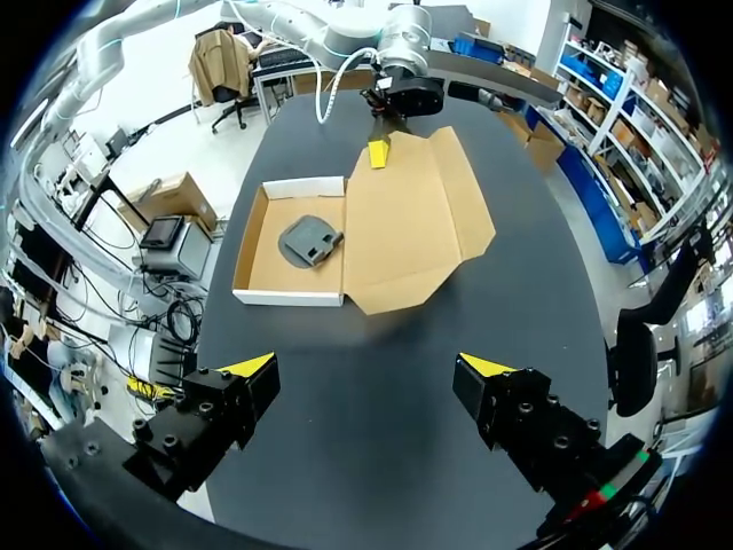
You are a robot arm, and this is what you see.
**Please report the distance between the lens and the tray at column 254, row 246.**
34 centimetres

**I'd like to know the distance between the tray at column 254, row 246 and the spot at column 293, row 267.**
8 centimetres

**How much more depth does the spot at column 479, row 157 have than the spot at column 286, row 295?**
19 centimetres

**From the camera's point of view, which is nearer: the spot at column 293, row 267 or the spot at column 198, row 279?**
the spot at column 293, row 267

